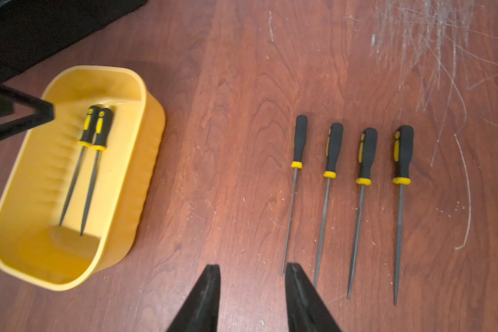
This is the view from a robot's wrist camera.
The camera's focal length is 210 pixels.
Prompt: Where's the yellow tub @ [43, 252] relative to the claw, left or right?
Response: Left.

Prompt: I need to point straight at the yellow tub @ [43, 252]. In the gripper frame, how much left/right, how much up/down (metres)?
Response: Shift 0.277 m left and 0.141 m down.

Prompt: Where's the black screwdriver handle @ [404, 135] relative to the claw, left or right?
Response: Right.

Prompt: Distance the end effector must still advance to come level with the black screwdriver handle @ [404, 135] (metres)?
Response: Around 0.157 m to go.

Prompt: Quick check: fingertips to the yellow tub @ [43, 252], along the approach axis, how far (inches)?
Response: Roughly 5.2 in.

